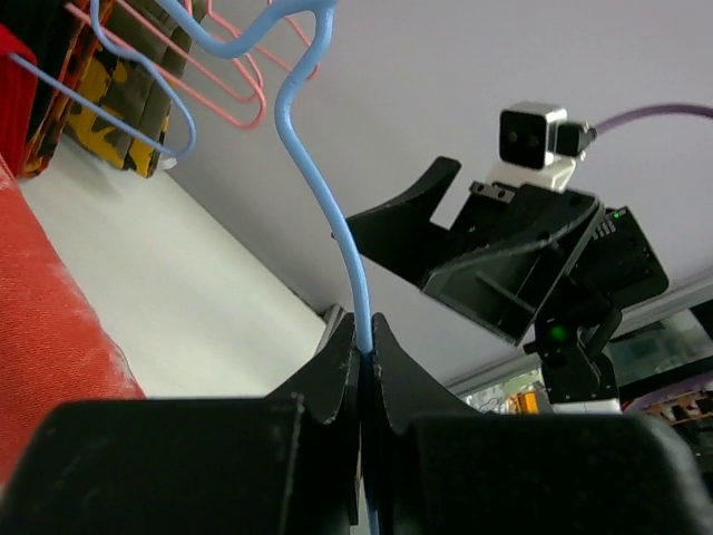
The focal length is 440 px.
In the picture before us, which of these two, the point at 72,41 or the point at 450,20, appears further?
the point at 450,20

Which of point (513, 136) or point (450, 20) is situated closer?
point (513, 136)

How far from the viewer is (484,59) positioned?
21.64 inches

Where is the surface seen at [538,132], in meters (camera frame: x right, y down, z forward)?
(0.122, -0.094, 0.300)

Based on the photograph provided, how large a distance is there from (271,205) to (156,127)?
0.26m

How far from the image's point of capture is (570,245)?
25.6 cm

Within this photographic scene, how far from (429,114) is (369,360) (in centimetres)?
55.5

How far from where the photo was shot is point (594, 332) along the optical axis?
13.86 inches

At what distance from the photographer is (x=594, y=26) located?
515mm

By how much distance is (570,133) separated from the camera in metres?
0.30

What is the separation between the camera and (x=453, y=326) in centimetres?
82.0

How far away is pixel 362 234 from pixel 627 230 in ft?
0.63

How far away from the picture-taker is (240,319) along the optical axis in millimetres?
651

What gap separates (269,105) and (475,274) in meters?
0.52

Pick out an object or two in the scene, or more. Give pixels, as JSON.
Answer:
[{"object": "blue hanger", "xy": [334, 223]}]

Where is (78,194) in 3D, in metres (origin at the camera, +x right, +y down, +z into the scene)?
(-0.364, -0.094, 0.552)

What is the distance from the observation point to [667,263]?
0.69 metres

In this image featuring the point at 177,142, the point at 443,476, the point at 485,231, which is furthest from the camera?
the point at 177,142
